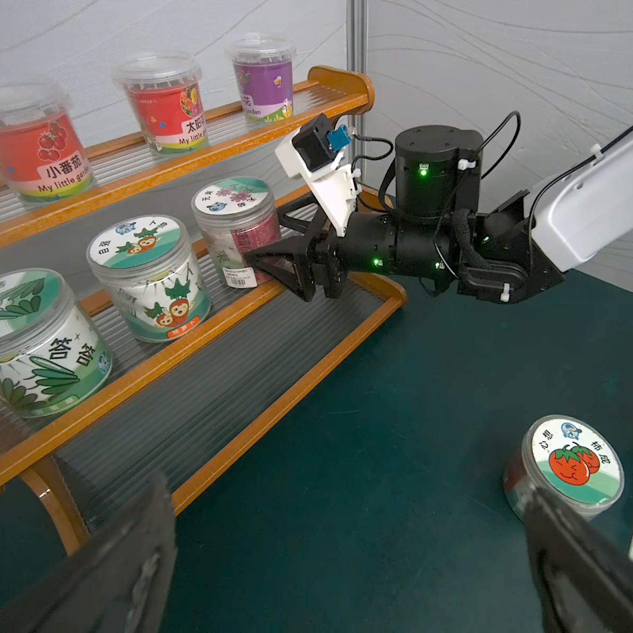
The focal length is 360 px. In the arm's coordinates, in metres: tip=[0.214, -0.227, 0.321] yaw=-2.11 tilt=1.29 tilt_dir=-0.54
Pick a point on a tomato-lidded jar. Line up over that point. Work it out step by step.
Tomato-lidded jar: pixel (573, 466)
Going straight down, the gripper lands: below the picture
Gap right in the picture ≈ 0.204 m
Gap up in the picture ≈ 0.111 m
Picture right, in the arm's axes = (cos(yaw), sin(yaw)) = (cos(-2.11), sin(-2.11)) = (-0.513, -0.858)
Picture up, in the arm's axes = (-sin(yaw), cos(yaw)) = (0.858, -0.513)
Move = gap right * picture right + gap up * picture up = 0.204 * (-0.513, -0.858) + 0.111 * (0.858, -0.513) = (-0.009, -0.232) m
Goal = tip + move = (0.214, -0.227) + (-0.009, -0.232) = (0.205, -0.459) m
Length of the move = sqrt((-0.009)^2 + (-0.232)^2) = 0.232 m
Lined up already (within 0.02 m)? 0.232 >= 0.02, so no
